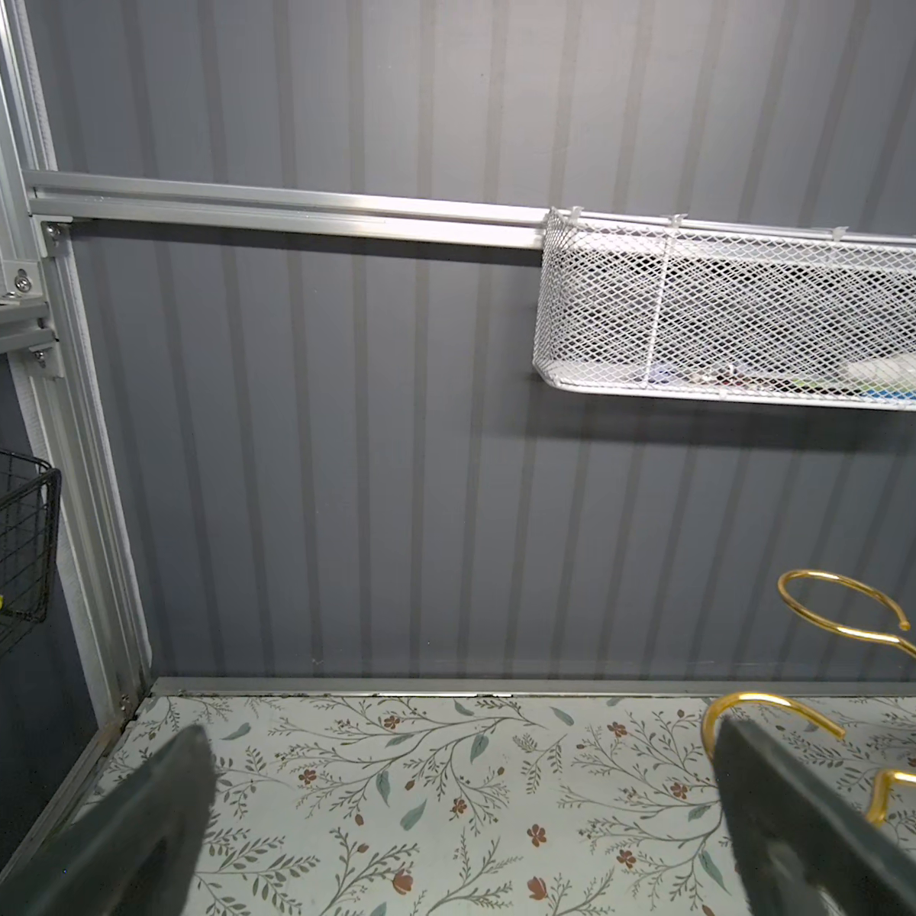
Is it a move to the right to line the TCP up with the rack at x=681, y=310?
Yep
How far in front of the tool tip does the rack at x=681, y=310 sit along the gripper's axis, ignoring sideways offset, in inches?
Around 12.1 inches
